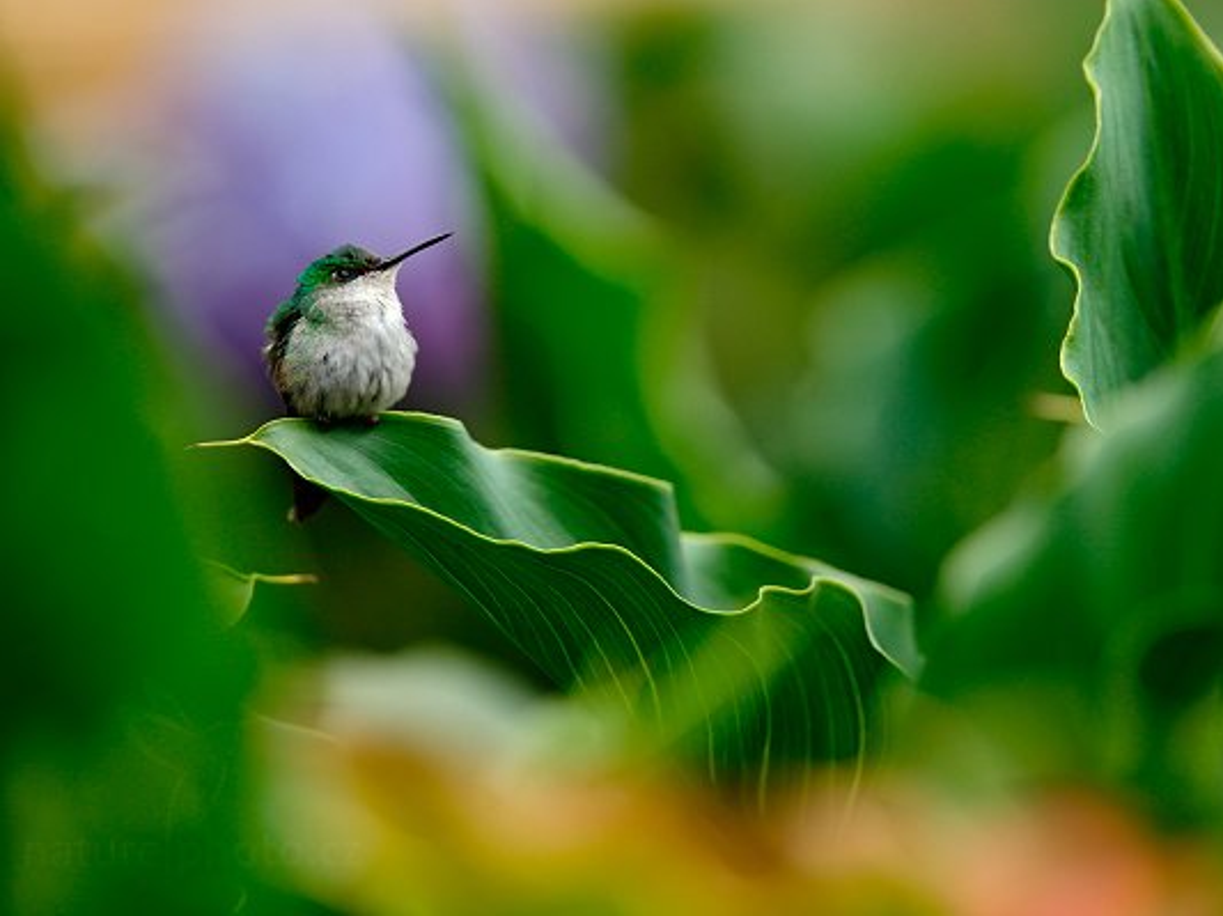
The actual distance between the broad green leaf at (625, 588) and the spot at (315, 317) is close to 83 mm.
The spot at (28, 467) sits 427 mm from the camera.
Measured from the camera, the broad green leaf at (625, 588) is 548 mm away.
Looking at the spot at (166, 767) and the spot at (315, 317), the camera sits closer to the spot at (166, 767).
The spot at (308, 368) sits 543 mm from the camera.
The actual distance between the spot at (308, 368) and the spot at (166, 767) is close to 114 mm.
